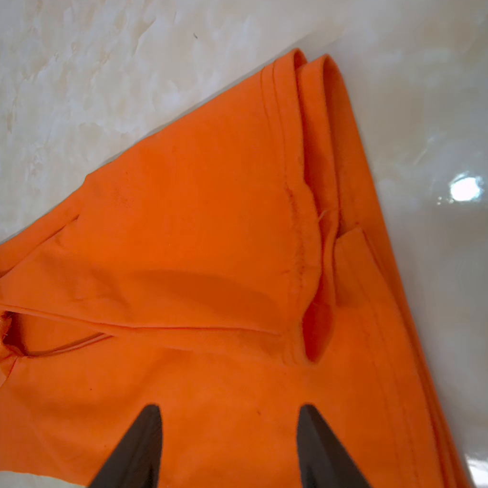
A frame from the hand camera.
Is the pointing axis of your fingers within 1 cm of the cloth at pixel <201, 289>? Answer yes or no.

no

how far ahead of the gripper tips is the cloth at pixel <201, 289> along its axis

8.6 cm

